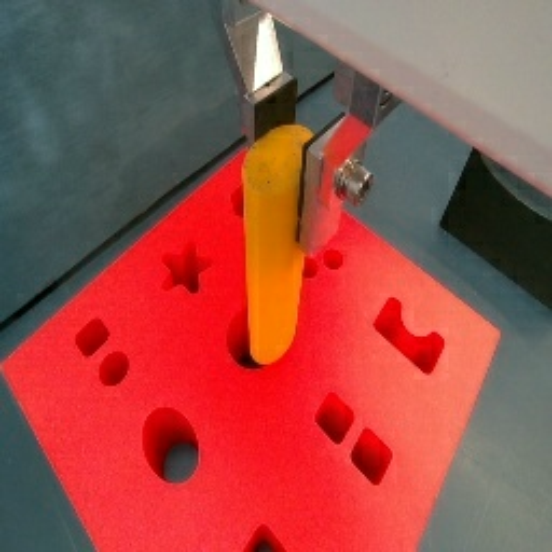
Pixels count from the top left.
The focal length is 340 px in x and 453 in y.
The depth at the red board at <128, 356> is 211mm.
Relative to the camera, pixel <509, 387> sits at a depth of 259mm.
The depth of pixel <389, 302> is 236mm.
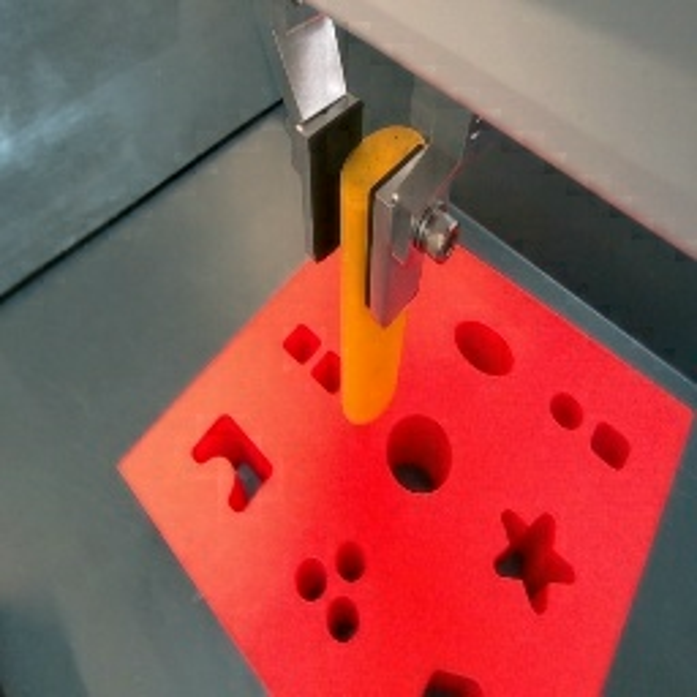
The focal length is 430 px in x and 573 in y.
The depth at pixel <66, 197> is 371mm.
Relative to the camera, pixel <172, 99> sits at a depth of 415mm.
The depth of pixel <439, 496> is 218mm.
